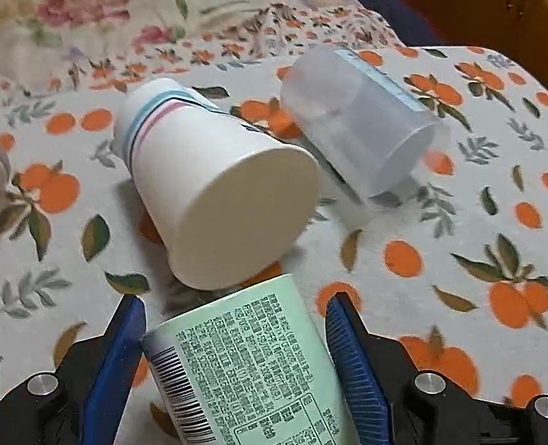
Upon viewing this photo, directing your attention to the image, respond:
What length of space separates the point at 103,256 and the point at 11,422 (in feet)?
0.436

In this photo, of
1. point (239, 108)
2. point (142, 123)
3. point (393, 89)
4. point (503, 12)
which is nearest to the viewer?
point (142, 123)

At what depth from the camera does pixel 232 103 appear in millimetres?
262

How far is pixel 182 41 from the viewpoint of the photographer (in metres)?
0.801

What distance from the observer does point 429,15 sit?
154.0 centimetres

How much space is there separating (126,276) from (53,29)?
0.912 meters

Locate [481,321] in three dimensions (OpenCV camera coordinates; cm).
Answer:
(10.2, 4.9, 18.5)

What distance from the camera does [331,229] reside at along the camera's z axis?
0.210m

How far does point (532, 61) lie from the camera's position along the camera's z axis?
44.71 inches

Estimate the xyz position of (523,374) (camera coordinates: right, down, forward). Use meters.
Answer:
(0.122, 0.074, 0.169)

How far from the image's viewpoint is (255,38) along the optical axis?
795 millimetres

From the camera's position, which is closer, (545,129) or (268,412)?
(268,412)

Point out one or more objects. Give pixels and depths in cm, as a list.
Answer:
- green cup (252, 402): 9.2 cm
- orange-print cloth (546, 252): 21.3 cm

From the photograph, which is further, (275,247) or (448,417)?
(275,247)

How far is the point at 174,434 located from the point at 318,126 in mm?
159

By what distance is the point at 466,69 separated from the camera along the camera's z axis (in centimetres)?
32.4

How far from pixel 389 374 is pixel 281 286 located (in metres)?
0.036

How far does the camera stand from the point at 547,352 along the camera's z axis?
176 millimetres
